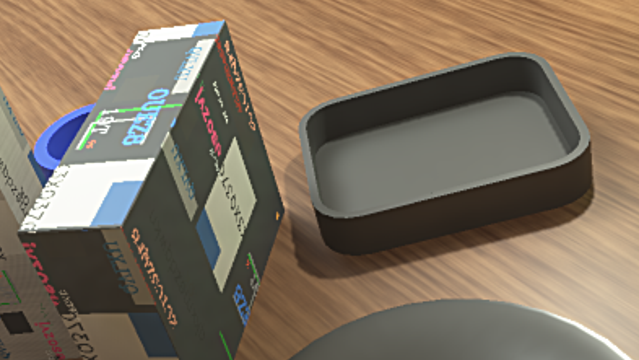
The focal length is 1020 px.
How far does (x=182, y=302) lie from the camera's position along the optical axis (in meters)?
0.60

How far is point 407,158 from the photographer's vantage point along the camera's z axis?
2.646ft

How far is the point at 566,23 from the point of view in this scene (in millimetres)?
915

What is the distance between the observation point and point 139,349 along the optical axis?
0.59 m

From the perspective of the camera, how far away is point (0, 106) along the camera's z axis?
2.078ft

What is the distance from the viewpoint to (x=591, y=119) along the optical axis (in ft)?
2.62

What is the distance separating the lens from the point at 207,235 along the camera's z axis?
643 mm

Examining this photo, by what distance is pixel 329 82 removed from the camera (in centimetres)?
93.1
